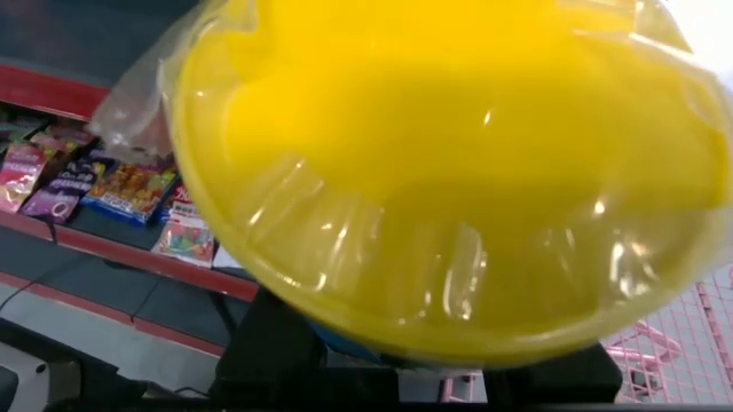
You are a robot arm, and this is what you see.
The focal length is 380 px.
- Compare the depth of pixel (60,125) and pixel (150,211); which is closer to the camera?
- pixel (150,211)
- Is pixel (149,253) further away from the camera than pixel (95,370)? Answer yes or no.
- yes
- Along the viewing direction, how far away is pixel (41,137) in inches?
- 35.2 in
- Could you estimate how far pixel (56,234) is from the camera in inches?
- 31.1 in
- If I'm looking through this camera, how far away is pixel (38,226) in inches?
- 31.2 in
